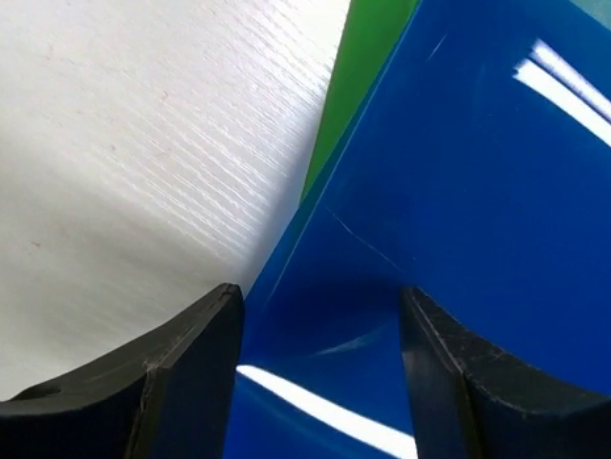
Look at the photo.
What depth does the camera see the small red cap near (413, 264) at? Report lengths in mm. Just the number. No small red cap in this image.
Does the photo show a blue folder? Yep.
